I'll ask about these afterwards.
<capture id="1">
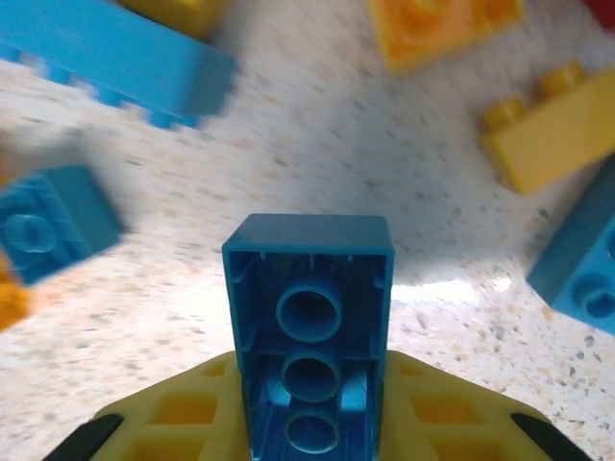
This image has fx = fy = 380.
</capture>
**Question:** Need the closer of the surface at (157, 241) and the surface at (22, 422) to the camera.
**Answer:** The surface at (157, 241)

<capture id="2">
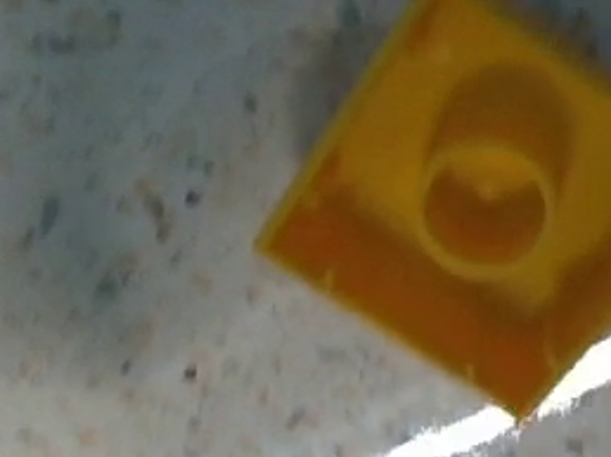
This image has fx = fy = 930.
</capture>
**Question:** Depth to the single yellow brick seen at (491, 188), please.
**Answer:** 9 cm

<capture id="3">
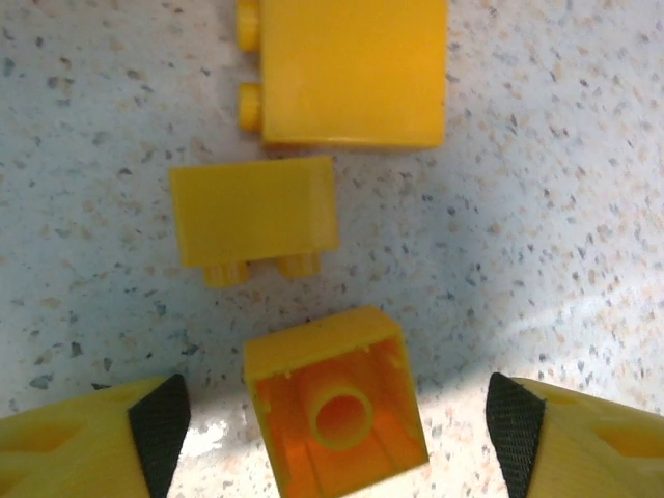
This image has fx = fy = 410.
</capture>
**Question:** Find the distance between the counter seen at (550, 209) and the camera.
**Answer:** 11 cm

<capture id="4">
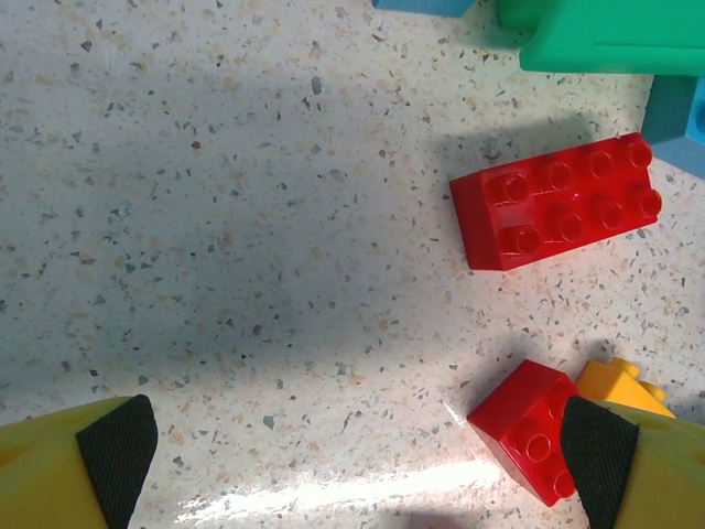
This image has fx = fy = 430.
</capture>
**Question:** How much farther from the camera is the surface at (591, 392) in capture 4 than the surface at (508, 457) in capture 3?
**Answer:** 7 cm

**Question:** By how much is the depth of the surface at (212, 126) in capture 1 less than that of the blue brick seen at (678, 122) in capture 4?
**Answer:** 3 cm

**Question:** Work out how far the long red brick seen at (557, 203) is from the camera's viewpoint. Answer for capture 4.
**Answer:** 13 cm

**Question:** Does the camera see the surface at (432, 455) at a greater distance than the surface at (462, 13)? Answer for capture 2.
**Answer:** Yes

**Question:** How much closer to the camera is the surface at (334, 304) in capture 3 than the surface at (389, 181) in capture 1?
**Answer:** 2 cm

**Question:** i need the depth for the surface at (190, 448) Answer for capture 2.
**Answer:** 12 cm

